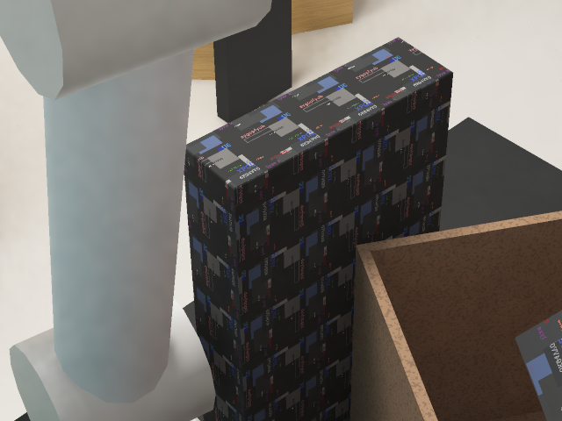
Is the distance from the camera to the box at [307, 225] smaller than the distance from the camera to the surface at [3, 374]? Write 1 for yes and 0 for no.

1

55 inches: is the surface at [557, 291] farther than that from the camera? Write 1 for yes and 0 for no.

0

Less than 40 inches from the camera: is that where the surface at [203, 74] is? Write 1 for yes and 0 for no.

0

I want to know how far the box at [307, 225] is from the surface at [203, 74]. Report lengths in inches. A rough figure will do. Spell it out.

sixty-three inches

